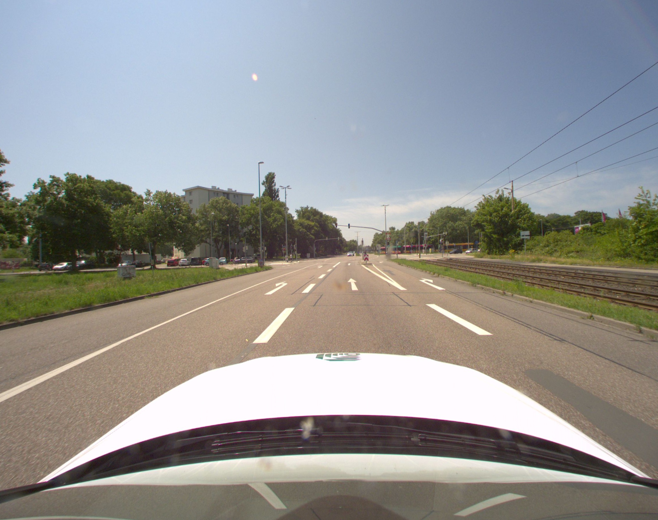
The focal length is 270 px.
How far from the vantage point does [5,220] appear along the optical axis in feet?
119

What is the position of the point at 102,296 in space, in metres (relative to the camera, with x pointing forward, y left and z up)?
(10.37, 8.44, -1.33)

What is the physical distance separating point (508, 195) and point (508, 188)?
79.0 inches

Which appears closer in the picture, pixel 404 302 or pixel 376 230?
pixel 404 302

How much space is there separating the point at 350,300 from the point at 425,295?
278 cm

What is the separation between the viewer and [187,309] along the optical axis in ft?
28.4

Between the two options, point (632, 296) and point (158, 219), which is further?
point (158, 219)

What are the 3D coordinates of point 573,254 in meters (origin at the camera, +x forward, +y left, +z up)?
(25.83, -23.72, 0.57)

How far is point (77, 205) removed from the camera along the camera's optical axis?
37.5 meters

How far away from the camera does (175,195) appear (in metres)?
40.3

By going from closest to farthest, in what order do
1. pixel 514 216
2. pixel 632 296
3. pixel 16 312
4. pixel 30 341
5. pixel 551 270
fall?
pixel 30 341 < pixel 16 312 < pixel 632 296 < pixel 551 270 < pixel 514 216

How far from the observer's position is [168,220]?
127 feet

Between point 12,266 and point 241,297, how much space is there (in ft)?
274

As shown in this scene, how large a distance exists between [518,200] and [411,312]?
44.0 meters

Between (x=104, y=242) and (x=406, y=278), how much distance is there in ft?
145

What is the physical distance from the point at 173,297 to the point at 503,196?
4635cm

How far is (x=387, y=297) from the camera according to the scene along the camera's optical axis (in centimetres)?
913

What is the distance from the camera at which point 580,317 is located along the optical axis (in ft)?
19.8

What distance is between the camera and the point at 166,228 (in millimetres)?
38615

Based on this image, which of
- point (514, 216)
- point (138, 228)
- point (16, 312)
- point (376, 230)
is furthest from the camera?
point (376, 230)

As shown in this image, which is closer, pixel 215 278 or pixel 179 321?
pixel 179 321

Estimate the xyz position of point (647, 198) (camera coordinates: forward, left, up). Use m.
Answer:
(19.16, -23.23, 4.44)

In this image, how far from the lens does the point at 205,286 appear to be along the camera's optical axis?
15946 millimetres
